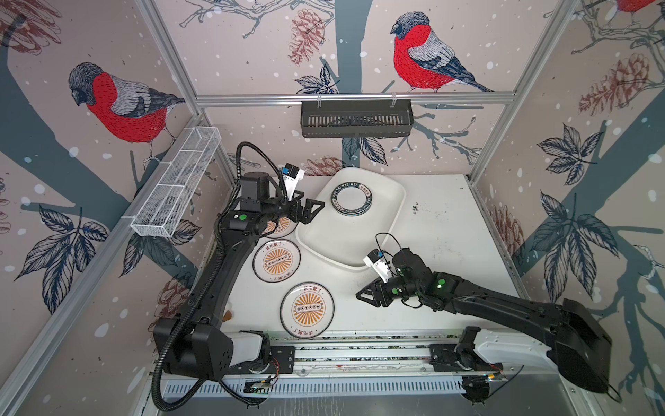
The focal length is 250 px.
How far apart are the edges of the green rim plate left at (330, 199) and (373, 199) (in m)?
0.186
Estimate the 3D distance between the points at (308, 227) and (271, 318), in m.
0.349
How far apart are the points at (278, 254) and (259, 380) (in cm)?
39.6
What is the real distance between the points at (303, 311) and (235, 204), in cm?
45.4
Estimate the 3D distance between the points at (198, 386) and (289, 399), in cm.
34.9
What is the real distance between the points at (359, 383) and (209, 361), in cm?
49.1
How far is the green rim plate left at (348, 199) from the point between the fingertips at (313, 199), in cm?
38.5
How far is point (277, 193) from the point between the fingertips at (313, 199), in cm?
10.9
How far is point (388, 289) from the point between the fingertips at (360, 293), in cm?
11.0
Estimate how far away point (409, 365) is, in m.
0.740
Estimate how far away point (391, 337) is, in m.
0.813
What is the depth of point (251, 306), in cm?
84.9
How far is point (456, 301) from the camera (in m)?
0.553
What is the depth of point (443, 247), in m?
0.996
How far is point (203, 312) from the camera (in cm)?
41.1
